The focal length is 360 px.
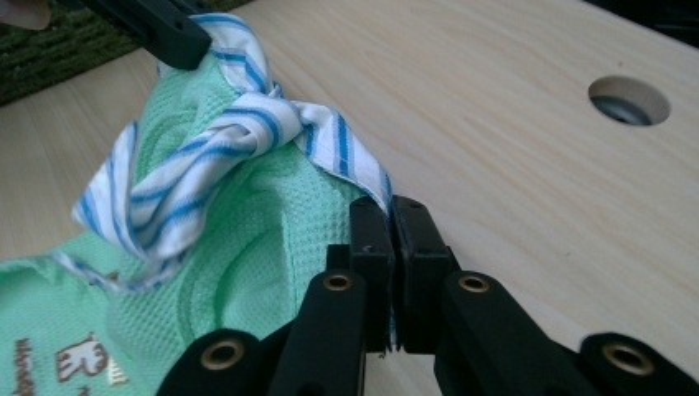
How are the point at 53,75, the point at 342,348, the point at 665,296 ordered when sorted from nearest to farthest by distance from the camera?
the point at 342,348 < the point at 665,296 < the point at 53,75

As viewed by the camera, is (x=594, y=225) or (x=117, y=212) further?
(x=594, y=225)

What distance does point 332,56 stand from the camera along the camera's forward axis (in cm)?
28.2

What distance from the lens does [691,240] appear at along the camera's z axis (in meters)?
0.184

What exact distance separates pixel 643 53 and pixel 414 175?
0.682ft

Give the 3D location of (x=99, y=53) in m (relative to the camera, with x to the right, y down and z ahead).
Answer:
(-0.201, -0.116, 0.286)

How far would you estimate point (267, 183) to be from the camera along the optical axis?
0.108m

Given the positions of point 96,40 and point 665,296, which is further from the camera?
point 96,40

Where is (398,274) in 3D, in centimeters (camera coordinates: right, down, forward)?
(1.1, 1.7, 7.9)

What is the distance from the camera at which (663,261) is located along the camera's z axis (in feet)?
0.586

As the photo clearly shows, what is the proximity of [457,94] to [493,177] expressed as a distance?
7.3cm

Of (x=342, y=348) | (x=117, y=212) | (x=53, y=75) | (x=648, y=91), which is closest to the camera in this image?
(x=342, y=348)

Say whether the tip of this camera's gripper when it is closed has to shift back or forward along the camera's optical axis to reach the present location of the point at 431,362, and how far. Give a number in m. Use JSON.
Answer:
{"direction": "forward", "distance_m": 0.048}

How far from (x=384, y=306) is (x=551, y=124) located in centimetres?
21.3

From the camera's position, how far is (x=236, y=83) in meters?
0.125

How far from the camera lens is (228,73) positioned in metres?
0.128

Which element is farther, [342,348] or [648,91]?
[648,91]

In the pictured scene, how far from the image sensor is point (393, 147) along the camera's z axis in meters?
0.228

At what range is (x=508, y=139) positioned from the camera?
227mm

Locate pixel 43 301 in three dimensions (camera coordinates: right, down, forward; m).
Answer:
(-0.156, 0.053, 0.182)

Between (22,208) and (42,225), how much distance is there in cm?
2.3

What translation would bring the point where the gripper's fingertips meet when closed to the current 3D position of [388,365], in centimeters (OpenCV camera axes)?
(0.9, 6.9, 4.8)

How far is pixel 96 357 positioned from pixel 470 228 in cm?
19.5

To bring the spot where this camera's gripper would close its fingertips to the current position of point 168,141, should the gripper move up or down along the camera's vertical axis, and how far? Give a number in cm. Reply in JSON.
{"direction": "up", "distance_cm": 2.6}

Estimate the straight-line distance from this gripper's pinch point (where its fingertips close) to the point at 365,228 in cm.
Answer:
2.9

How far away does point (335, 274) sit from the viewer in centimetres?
7.0

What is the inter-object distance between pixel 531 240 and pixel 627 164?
0.084m
